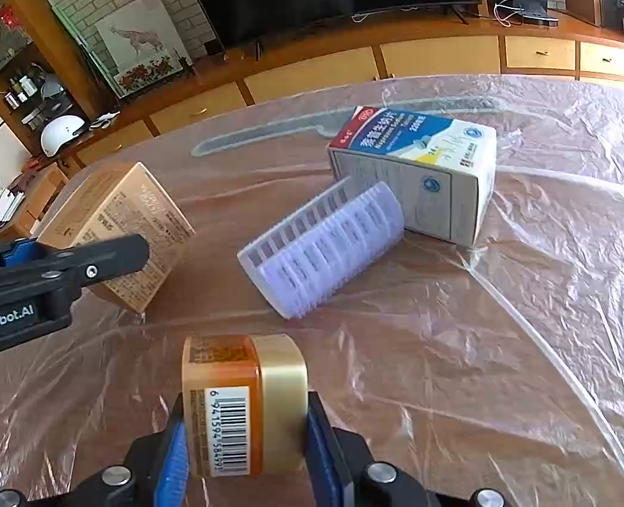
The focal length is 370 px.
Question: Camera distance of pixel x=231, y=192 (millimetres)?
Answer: 254 mm

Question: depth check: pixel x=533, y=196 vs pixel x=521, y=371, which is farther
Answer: Pixel x=533, y=196

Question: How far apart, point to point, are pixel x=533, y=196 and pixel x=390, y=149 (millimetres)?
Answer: 95 mm

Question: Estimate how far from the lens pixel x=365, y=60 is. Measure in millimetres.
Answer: 1372 mm

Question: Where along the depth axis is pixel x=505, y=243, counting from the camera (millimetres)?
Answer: 171 mm

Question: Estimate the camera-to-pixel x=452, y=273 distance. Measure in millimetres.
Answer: 167 mm

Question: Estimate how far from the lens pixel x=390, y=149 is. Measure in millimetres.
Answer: 168 mm

